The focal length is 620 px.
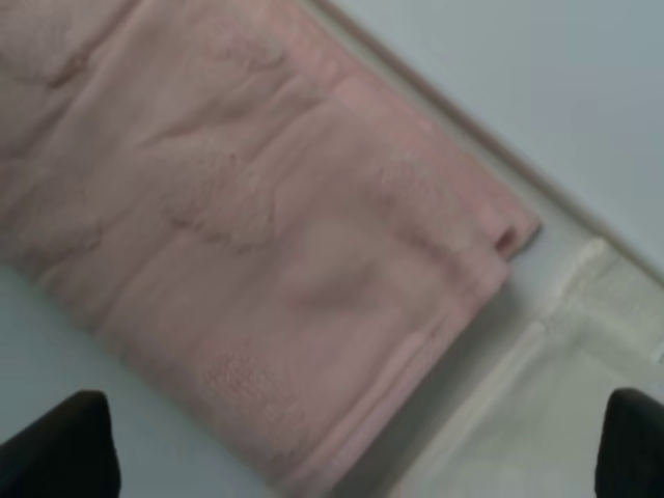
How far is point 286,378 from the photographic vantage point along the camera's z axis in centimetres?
20.0

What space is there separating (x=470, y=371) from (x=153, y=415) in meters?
0.107

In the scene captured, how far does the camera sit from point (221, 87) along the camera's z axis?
8.05 inches

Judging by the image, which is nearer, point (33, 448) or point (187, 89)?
point (33, 448)

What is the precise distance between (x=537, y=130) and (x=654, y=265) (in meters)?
0.065

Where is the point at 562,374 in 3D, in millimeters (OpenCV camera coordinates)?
(81, 42, 218)

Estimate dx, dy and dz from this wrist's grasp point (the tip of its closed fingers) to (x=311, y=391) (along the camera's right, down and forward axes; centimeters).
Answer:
(-1.1, 1.3, 8.0)

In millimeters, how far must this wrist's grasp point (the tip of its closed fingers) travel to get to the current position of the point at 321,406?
79

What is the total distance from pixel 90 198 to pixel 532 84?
0.534ft

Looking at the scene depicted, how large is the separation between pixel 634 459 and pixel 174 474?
0.483 feet

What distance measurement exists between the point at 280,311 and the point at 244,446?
4.4cm

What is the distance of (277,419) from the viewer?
197mm

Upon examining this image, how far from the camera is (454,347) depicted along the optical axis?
0.216 metres

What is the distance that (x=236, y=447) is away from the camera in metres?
0.202

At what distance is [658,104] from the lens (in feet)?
0.788

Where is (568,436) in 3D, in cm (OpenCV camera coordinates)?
(8.1, 6.2, 21.5)

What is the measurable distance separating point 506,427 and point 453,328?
0.039 meters

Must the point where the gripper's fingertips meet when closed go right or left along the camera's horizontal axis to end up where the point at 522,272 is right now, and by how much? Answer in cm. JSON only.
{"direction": "right", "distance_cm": 6.3}

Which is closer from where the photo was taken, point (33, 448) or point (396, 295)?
point (33, 448)

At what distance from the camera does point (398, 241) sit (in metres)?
0.214

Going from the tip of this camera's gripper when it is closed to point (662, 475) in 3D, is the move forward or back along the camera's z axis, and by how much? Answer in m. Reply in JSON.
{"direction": "back", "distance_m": 0.025}

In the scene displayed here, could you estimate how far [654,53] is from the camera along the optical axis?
0.243 meters

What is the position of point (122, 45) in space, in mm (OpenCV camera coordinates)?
(-67, -67, 203)

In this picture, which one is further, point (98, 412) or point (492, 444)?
point (492, 444)

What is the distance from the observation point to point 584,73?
23.9 centimetres
